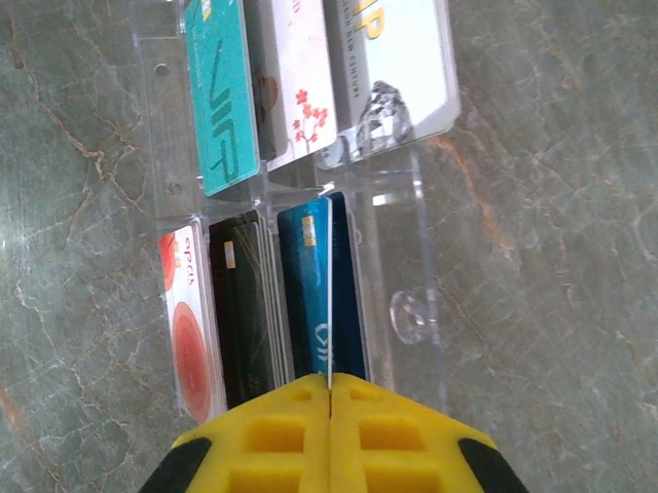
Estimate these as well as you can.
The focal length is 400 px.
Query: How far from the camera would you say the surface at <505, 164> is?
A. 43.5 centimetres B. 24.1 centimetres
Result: B
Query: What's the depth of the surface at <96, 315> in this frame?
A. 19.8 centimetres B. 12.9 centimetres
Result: A
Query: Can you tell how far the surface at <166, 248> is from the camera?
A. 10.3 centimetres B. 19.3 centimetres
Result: B
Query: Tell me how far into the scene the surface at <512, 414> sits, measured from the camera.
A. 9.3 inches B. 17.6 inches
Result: A
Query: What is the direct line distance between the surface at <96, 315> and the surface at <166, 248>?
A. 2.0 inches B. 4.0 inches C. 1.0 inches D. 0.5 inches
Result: A
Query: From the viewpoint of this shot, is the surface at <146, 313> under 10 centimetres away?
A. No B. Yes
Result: A
